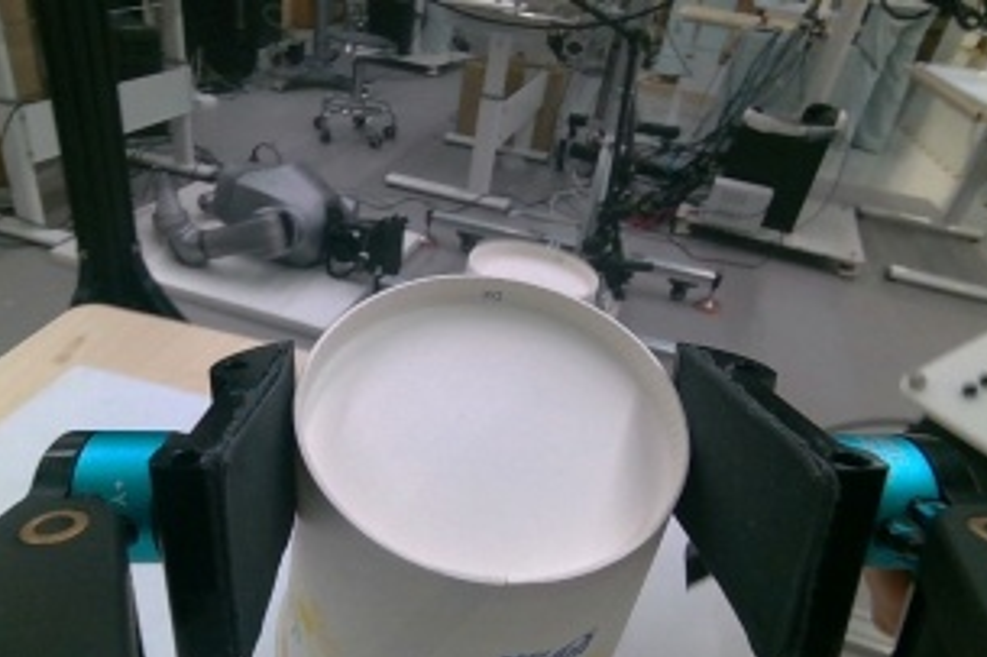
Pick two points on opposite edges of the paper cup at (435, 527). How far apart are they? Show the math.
Physical span: about 4.3 cm
Opposite edges: (300, 518), (655, 544)
Apparent span = sqrt((655 - 300)^2 + (544 - 518)^2) = 356 px
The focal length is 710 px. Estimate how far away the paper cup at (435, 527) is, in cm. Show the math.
Depth = focal length * physical span / apparent span = 710 * 4.3 / 356 = 8.6 cm
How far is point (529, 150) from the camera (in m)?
3.264
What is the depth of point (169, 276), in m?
1.891
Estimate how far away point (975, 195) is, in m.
3.027
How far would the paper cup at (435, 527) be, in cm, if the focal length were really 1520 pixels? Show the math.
Depth = focal length * physical span / apparent span = 1520 * 4.3 / 356 = 18.4 cm
